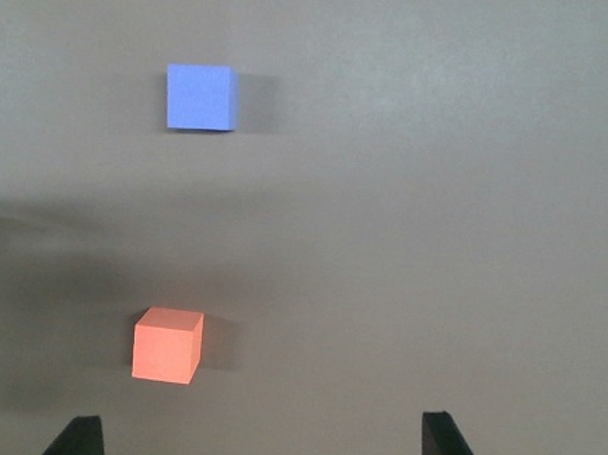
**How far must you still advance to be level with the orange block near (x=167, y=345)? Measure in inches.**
15.4 in

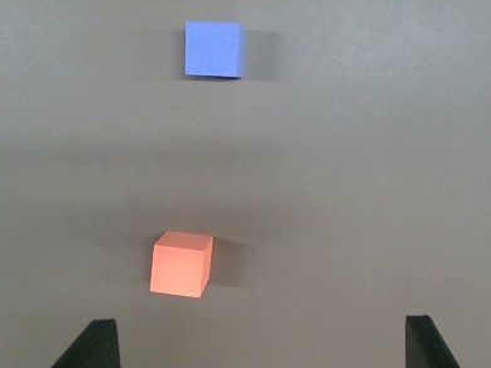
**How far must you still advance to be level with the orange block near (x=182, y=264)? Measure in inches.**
16.1 in

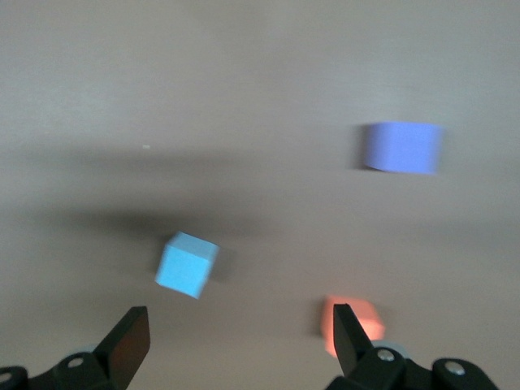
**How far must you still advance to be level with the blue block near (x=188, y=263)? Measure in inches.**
9.7 in

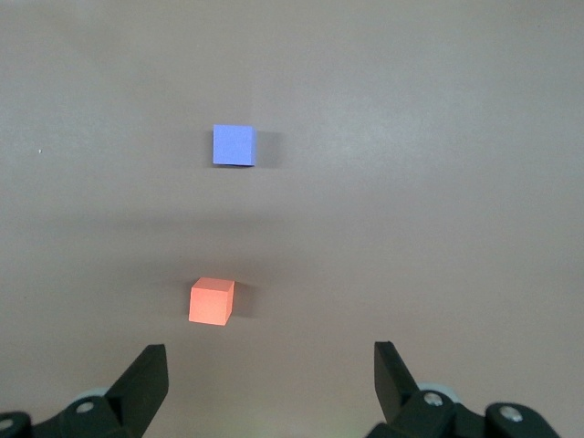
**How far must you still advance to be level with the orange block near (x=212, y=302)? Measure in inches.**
16.1 in

